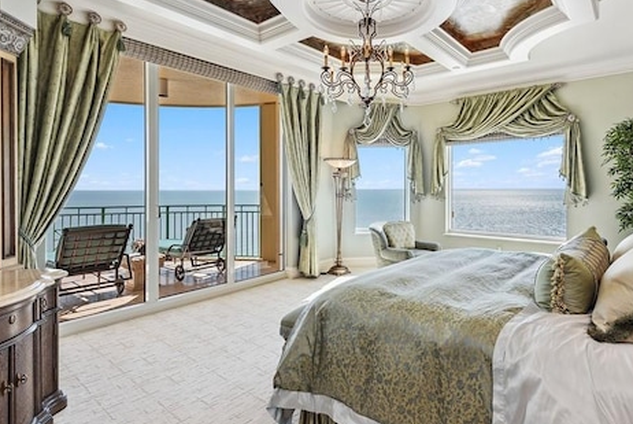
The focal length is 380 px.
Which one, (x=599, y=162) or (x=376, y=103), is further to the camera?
(x=376, y=103)

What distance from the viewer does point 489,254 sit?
2.78 metres

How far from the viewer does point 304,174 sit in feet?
17.7

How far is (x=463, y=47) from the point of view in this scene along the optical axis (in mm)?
4081

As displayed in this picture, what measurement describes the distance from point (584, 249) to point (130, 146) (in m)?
4.04

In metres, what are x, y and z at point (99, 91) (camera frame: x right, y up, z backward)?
(-1.86, 1.06, -3.54)

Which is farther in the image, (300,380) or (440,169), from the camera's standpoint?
(440,169)

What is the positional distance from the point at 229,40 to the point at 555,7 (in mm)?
3082

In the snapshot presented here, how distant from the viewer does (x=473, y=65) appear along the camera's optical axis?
437cm

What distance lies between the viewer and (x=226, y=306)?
14.3ft

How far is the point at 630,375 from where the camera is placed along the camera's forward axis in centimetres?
102

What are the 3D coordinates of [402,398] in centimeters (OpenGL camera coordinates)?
(35, -73, -149)

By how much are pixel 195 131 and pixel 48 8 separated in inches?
66.3

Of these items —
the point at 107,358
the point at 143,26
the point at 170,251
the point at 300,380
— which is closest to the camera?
the point at 300,380

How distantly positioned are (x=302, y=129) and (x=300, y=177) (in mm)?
668

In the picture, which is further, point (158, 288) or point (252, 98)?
point (252, 98)

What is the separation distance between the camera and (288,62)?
4640 mm

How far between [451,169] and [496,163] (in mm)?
731

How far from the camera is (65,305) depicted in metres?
3.93

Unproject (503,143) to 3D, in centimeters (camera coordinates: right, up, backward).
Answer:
(279, 102, -529)

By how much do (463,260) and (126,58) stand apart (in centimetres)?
367

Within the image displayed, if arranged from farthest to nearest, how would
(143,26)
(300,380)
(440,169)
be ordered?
1. (440,169)
2. (143,26)
3. (300,380)

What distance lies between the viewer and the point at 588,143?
4.40 metres
